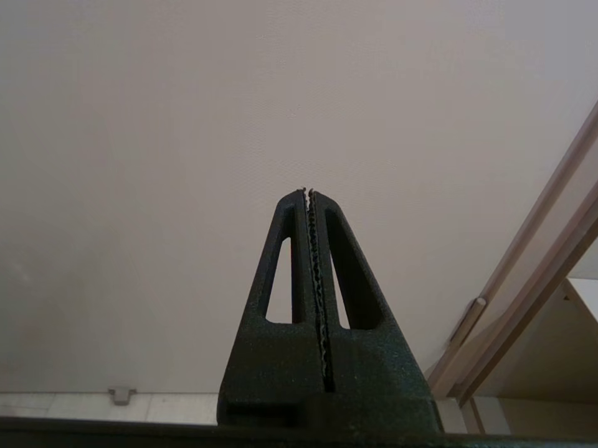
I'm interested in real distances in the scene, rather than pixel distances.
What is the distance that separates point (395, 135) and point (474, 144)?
0.094 m

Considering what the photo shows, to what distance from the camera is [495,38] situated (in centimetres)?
39.7

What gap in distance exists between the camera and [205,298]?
61.5 centimetres

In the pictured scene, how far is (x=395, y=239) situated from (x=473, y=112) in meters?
0.194

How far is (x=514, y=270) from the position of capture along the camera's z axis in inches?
23.78

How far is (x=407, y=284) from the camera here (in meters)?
0.629

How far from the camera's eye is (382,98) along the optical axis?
0.426m

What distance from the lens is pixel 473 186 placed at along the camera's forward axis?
51.4 centimetres

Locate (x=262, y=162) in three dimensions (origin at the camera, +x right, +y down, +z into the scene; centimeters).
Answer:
(-4.4, -7.1, 46.4)

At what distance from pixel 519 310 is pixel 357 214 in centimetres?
34.3

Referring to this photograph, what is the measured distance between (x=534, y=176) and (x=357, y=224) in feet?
0.722

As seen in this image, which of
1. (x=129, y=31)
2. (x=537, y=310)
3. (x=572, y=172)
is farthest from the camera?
(x=537, y=310)

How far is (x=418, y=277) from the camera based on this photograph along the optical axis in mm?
622

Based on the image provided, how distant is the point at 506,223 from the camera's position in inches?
22.00

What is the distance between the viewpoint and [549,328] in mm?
680

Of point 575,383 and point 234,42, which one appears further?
point 575,383

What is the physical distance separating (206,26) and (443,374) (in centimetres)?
74.4

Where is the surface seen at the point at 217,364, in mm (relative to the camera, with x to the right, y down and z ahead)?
(-155, 267, 746)

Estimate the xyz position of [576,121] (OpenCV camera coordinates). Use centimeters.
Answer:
(30.4, -11.3, 46.2)

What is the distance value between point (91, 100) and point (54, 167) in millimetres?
103

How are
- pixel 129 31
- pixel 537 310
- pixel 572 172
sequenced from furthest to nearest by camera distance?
1. pixel 537 310
2. pixel 572 172
3. pixel 129 31

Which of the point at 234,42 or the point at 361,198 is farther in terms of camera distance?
the point at 361,198
